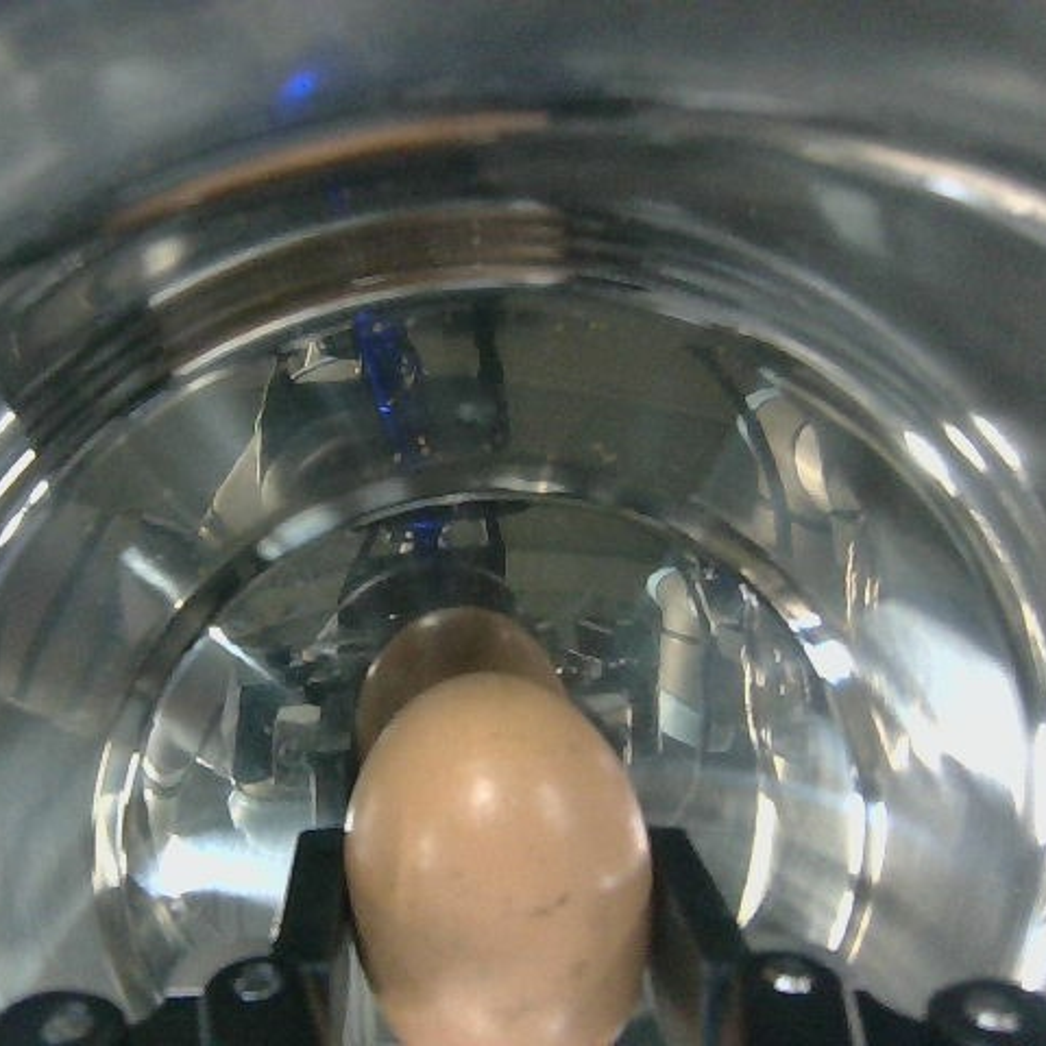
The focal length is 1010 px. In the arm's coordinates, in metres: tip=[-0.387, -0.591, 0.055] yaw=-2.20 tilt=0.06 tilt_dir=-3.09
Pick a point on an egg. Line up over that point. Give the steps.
Egg: at (493, 837)
Where the gripper would land: (491, 888)
Error right in the image: about -0.003 m
Error up in the image: about 0.023 m
Image right, in the arm's axes = (cos(yaw), sin(yaw)) = (cos(-2.20), sin(-2.20)) = (-0.589, -0.808)
Image up, in the arm's axes = (-sin(yaw), cos(yaw)) = (0.808, -0.589)
Move = error right * image right + error up * image up = -0.003 * (-0.589, -0.808) + 0.023 * (0.808, -0.589) = (0.020, -0.011) m
Goal = tip + move = (-0.387, -0.591) + (0.020, -0.011) = (-0.367, -0.602) m
Distance to move = sqrt(0.020^2 + (-0.011)^2) = 0.023 m
Lined up to begin with (within 0.02 m)? 0.023 >= 0.02, so no
